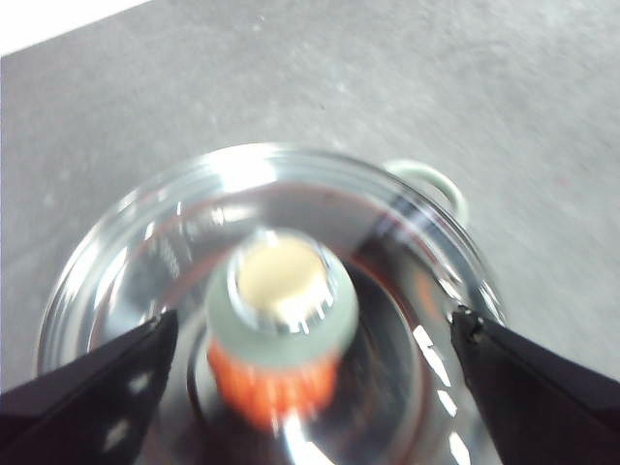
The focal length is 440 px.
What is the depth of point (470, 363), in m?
0.10
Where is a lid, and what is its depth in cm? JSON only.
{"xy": [401, 407], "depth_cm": 8.4}
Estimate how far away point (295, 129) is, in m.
0.49
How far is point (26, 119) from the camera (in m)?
0.48
